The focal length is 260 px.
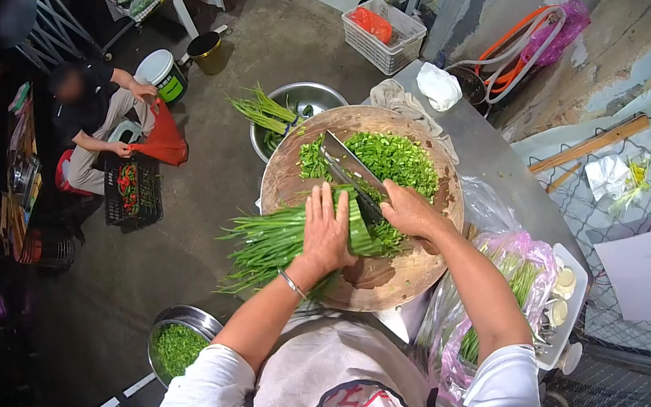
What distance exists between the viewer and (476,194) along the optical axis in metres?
0.623

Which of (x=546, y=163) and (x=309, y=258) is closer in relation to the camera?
(x=309, y=258)

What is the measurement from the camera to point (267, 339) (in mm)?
327

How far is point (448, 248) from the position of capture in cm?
35.6

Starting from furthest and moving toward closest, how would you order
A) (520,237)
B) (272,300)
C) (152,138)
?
(152,138) → (520,237) → (272,300)

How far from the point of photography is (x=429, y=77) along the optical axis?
0.664m

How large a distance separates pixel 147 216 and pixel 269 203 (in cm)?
118.5

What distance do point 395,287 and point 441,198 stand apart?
23.6 centimetres

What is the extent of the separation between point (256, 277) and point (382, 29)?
5.056ft

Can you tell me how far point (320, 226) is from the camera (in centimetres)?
47.6

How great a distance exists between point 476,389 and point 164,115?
1679 mm

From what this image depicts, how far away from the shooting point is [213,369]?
0.234m

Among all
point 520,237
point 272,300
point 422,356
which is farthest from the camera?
point 422,356

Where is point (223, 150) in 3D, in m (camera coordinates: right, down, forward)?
(-0.624, -0.327, 1.476)

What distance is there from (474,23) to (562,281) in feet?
4.466

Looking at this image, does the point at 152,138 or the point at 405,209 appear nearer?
the point at 405,209

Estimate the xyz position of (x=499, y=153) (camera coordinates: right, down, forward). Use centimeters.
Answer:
(56.5, -17.0, 69.1)

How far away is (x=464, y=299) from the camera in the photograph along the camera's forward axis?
324mm

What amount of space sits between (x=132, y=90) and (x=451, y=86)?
1462 millimetres

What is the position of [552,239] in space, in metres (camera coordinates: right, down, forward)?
(0.812, 0.123, 0.650)

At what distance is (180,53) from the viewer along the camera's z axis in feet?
5.021

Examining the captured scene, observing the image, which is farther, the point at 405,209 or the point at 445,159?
the point at 445,159

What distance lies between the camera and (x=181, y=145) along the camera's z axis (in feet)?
4.577
